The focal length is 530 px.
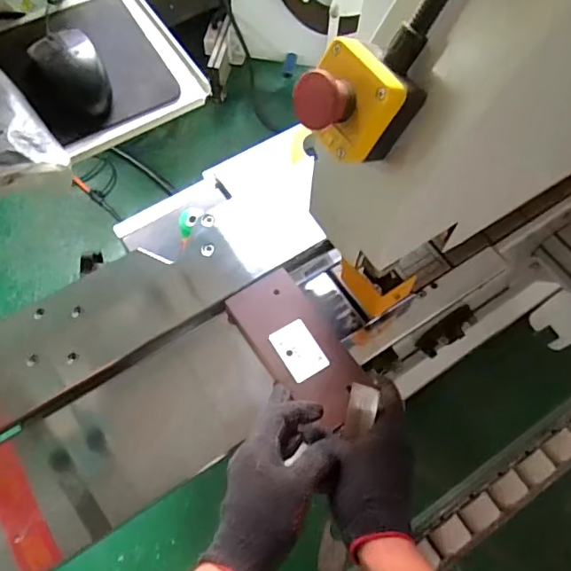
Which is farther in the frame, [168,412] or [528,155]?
[168,412]

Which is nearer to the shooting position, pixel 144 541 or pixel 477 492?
pixel 477 492

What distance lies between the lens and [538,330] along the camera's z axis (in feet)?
4.359

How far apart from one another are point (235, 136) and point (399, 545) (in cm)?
164.5

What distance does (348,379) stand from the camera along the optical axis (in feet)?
1.805

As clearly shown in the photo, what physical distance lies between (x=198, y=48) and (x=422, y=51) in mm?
1798

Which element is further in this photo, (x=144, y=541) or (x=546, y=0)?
(x=144, y=541)

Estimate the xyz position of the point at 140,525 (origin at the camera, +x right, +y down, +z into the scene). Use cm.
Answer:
(-37.4, 61.9, 136.5)

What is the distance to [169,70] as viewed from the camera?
1.788ft

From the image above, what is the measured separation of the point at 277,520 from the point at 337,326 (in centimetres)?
24.0

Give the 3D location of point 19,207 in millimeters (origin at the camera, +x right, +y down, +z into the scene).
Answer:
(-867, -253, 1726)

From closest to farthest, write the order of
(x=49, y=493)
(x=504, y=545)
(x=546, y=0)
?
(x=546, y=0), (x=504, y=545), (x=49, y=493)

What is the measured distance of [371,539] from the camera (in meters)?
0.435

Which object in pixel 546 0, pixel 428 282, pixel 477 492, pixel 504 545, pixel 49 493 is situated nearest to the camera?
pixel 477 492

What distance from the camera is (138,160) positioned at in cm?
184.4

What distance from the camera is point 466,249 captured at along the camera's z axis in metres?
0.639

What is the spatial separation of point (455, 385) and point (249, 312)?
102.0cm

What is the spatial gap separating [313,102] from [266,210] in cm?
68.7

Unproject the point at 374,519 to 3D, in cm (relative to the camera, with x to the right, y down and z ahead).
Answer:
(7.6, 19.9, 45.0)

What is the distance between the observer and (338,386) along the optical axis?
546mm

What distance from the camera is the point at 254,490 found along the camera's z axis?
1.408ft

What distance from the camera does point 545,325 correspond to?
51.58 inches

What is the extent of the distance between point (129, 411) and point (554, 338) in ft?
5.958
